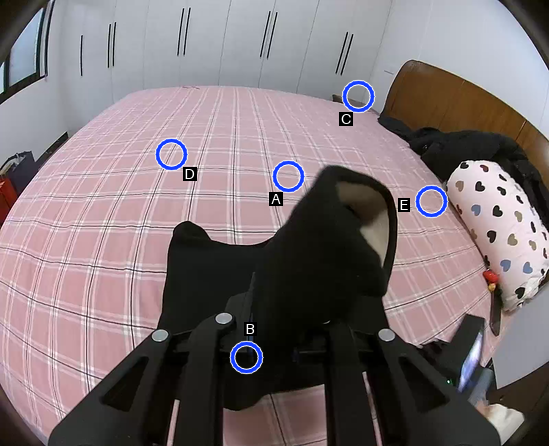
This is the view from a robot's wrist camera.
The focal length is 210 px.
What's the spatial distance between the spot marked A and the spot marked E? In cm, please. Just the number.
57.3
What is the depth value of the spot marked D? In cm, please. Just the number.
50.0
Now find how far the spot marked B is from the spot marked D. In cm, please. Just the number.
56.2
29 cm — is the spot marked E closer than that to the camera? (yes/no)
no
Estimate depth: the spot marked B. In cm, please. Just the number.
6.6
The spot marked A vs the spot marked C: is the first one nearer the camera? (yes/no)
yes
